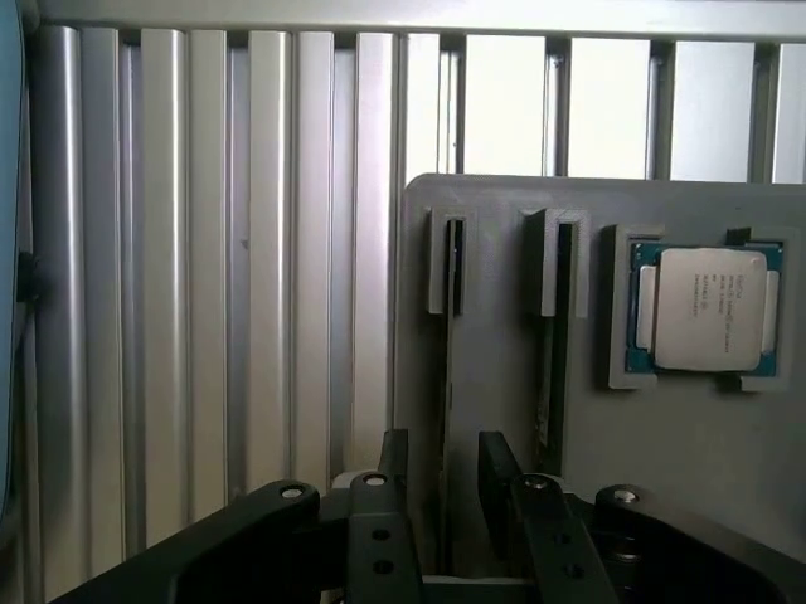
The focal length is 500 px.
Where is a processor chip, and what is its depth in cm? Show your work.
Position in the image: (709, 288)
Edges: (706, 370), (713, 248)
Size in the image = √((713 − 706)² + (370 − 248)²) = 122 px
Actual size ≈ 4.2 cm
Depth = focal length × actual size / size in the image = 500 × 4.2 / 122 = 17.2 cm
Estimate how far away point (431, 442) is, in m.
0.19
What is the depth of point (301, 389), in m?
0.19
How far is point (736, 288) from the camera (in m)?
0.17
